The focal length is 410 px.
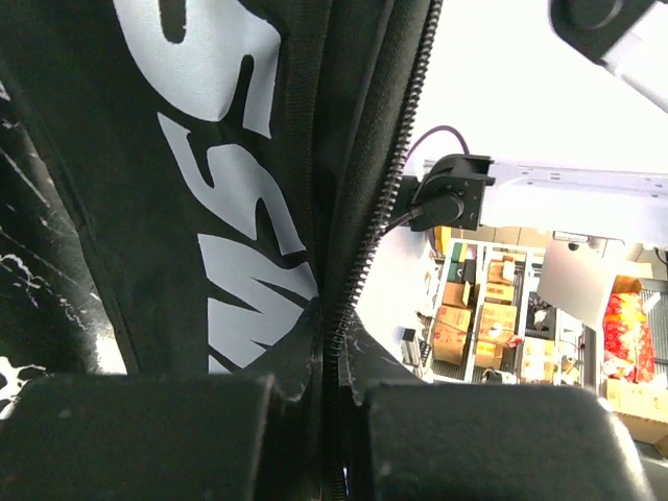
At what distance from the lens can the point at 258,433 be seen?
0.031m

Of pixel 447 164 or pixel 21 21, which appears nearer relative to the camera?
pixel 21 21

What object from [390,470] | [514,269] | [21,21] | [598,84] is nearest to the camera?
[390,470]

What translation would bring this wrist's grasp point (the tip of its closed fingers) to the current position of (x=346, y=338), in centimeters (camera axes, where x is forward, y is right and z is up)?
(-4.8, 0.4, -0.2)

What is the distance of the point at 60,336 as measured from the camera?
0.179 metres

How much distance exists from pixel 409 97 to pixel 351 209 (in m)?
0.027

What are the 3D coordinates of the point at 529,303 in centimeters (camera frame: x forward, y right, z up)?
(367.4, 176.2, -44.4)

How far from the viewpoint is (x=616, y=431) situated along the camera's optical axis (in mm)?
31

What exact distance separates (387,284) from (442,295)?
340.7cm

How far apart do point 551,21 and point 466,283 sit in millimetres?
3811

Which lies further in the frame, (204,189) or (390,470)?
(204,189)

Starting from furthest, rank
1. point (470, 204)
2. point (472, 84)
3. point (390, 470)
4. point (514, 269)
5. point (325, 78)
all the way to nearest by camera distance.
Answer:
point (514, 269), point (472, 84), point (470, 204), point (325, 78), point (390, 470)

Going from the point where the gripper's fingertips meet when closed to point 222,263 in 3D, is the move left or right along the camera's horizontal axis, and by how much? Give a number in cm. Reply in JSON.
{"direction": "left", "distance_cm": 4.3}

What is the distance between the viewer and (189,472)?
0.029 m

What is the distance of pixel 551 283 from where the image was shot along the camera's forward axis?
1.079 m

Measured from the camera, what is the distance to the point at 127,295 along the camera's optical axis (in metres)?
0.188

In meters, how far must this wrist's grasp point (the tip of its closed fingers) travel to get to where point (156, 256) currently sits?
0.083

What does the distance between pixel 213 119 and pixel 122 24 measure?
0.039 m

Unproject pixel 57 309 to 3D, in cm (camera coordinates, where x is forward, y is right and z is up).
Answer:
(17.7, -12.2, -2.4)

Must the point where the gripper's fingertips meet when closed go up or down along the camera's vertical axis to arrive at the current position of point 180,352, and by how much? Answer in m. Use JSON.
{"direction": "down", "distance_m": 0.028}

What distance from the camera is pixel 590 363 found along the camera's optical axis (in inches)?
127.40

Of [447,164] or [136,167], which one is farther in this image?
[447,164]

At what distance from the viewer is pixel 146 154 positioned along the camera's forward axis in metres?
0.157

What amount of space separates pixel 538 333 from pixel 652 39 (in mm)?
3674

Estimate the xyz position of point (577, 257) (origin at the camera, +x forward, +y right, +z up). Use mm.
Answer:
(984, 590, -7)

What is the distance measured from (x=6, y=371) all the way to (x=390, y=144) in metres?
0.175

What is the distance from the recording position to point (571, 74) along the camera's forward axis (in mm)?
611
